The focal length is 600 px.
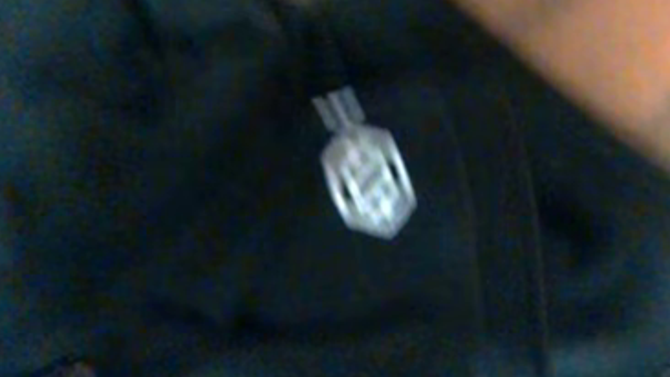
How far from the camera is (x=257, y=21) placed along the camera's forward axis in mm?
142

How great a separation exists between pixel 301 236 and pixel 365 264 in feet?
0.052

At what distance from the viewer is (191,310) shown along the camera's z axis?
13.5 centimetres

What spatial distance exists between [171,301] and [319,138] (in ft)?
0.162

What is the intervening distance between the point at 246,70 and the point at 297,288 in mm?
52

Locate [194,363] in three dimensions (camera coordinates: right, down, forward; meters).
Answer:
(-0.030, 0.038, 0.131)

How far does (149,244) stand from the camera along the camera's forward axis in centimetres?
13.8

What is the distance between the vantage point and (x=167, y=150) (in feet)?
0.461

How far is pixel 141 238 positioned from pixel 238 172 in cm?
2.7

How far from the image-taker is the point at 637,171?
0.456 feet

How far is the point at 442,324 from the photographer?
0.130 m

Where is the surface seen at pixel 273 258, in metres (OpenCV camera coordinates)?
(-0.014, 0.016, 0.135)

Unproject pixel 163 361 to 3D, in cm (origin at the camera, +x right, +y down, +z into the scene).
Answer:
(-3.7, 3.8, 13.2)

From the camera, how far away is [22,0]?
0.473 feet

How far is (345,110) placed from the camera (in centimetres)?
13.7

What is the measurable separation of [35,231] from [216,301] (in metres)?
0.045

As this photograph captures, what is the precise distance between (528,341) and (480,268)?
0.019 metres

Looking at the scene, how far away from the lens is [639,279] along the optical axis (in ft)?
0.433
